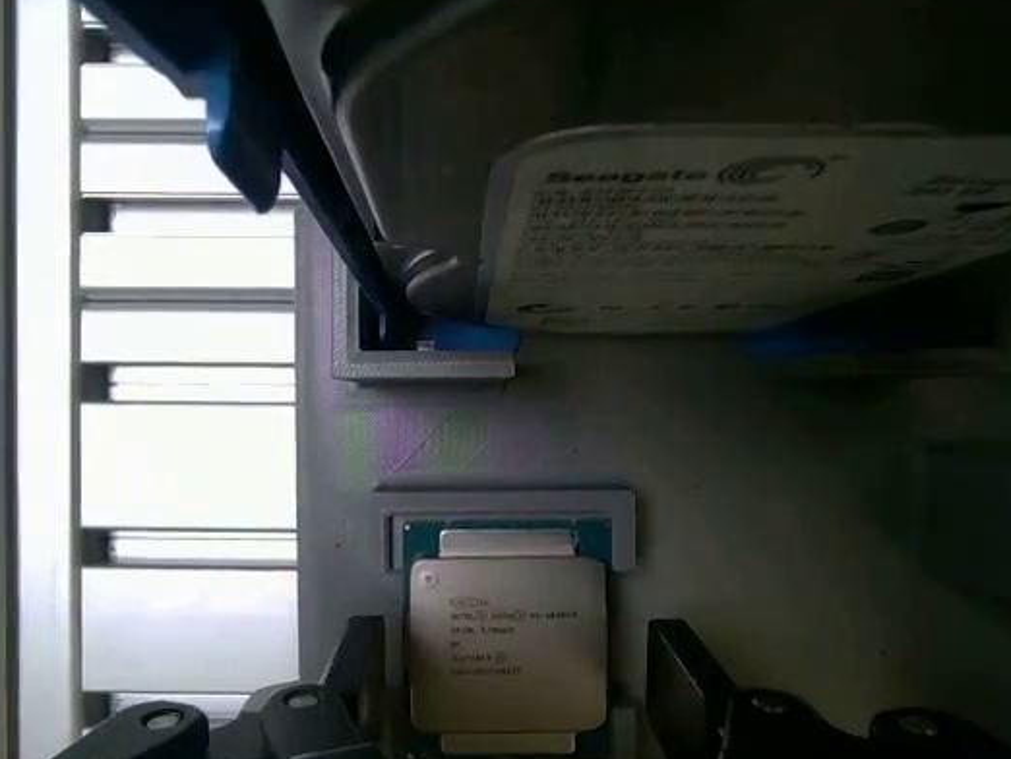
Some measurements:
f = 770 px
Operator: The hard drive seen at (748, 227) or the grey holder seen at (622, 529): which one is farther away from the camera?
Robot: grey holder
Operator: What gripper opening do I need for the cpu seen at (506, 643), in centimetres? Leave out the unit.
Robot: 4.2
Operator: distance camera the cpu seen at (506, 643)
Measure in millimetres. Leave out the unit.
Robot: 159
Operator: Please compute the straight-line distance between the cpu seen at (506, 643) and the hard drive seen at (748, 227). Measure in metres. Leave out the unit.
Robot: 0.109
